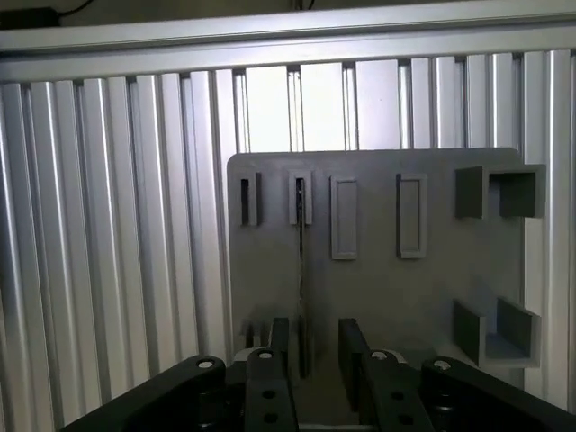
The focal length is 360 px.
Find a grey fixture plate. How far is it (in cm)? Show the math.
Location: (400, 294)
Endpoints: (231, 269), (522, 261)
Span in the image = √((522 − 231)² + (269 − 261)²) = 291 px
Physical span ≈ 21.0 cm
Distance from the camera = focal length × physical span ÷ span in the image = 360 × 21.0 ÷ 291 = 26.0 cm
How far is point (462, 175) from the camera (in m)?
0.238
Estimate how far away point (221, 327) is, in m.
0.268
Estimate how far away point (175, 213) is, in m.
0.264
